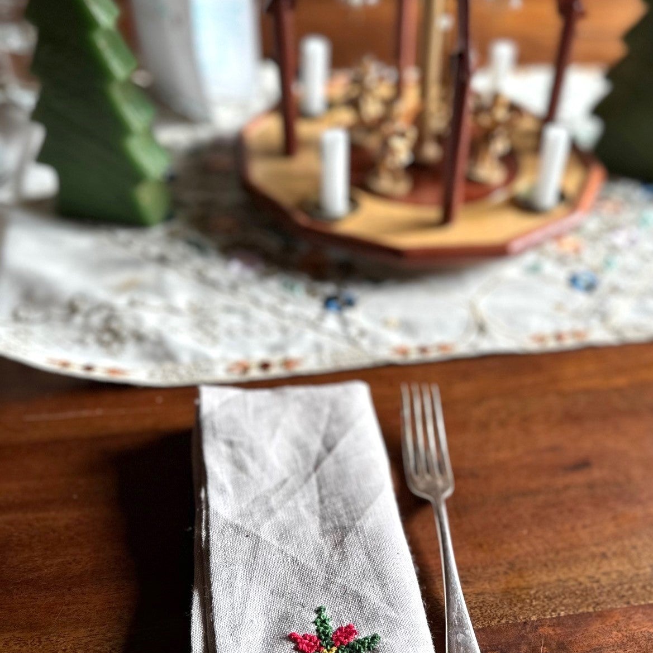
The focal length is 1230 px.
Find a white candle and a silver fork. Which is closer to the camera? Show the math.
White candle: pixel (334, 173), depth ~ 88.9 cm
Silver fork: pixel (437, 491), depth ~ 74.7 cm
Depths: 74.7 < 88.9
Closer: silver fork
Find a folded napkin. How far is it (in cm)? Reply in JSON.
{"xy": [305, 595], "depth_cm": 67.2}
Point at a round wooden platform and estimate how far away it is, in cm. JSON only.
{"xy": [415, 212], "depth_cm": 92.1}
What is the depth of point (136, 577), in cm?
69.5
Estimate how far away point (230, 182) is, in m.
0.991
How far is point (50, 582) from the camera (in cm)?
68.9
